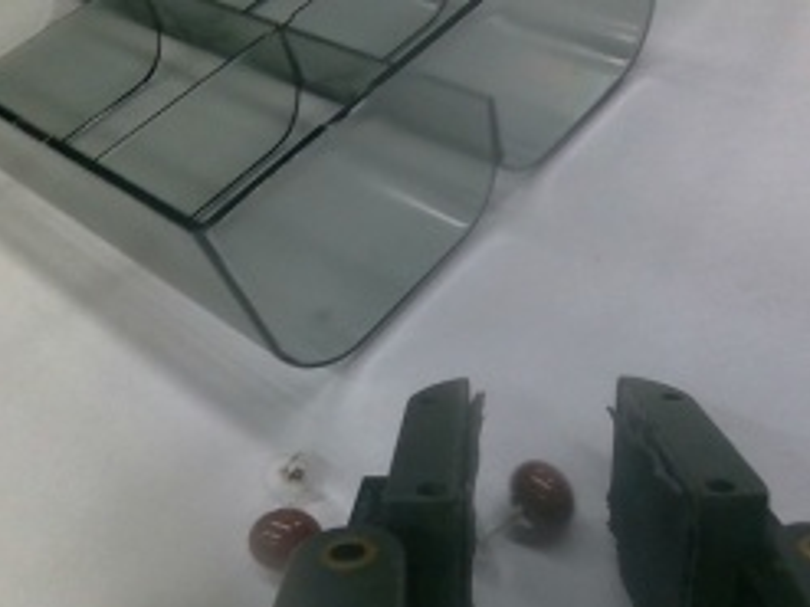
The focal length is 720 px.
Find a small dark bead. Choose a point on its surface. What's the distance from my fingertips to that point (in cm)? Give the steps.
Where the fingertips would meet: pixel (537, 434), depth ≈ 11.2 cm
Small dark bead: pixel (542, 493), depth ≈ 11.2 cm
Ahead = object depth - fingertip depth = 11.2 - 11.2 = 0.0 cm
Right of the fingertips ≈ 0.1 cm
Down from the fingertips ≈ 0.9 cm
Straight-line distance = √(ahead² + right² + down²) = √(0.0² + 0.1² + 0.9²) = 0.9 cm
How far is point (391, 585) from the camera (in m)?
0.062
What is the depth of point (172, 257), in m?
0.118
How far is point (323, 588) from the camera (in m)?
0.062
